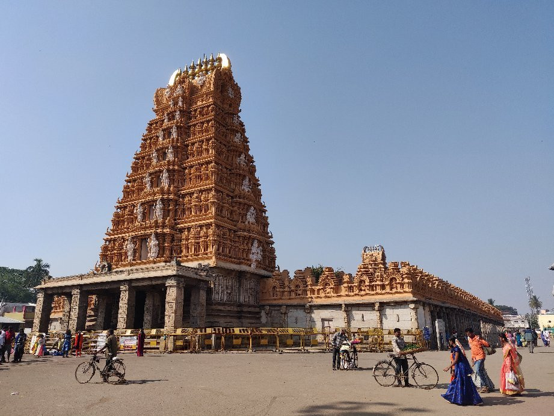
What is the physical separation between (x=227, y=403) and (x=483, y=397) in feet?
23.1

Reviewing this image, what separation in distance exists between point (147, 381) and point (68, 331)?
14938 millimetres

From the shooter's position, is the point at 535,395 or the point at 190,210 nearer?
the point at 535,395

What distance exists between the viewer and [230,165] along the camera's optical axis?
42.1 metres

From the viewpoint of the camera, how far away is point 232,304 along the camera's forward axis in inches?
1398

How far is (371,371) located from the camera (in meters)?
16.5

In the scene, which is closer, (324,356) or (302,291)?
(324,356)

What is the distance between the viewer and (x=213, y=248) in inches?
1390

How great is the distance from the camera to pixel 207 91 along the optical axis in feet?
147

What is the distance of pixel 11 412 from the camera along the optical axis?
948cm

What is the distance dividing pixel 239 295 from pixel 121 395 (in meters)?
26.0

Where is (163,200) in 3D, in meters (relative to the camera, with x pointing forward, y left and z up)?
(40.38, 11.31, 0.72)

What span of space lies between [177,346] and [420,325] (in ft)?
59.5

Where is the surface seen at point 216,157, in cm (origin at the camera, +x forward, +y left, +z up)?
(3997, 592, 498)

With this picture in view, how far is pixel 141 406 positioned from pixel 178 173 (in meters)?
33.8

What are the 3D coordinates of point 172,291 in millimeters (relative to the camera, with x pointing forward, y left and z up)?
(29953, 7724, -6126)

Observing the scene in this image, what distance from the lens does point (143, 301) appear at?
130 feet

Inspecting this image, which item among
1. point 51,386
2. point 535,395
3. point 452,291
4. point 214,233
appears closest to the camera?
point 535,395

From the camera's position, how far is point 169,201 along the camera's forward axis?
4041 centimetres

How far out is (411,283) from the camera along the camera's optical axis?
31469mm

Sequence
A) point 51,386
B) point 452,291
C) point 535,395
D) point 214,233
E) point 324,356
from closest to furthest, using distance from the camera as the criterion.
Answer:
1. point 535,395
2. point 51,386
3. point 324,356
4. point 214,233
5. point 452,291

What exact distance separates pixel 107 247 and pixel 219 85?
852 inches
